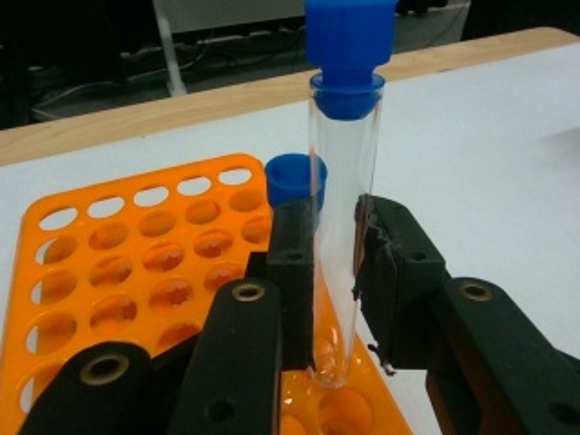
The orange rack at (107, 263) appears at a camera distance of 7 in.
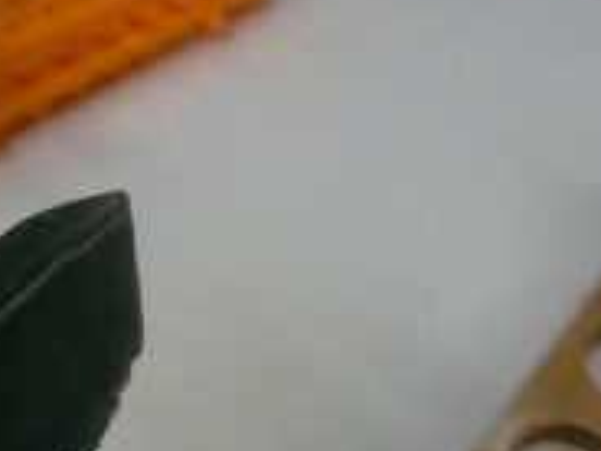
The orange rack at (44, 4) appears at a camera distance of 15 in.
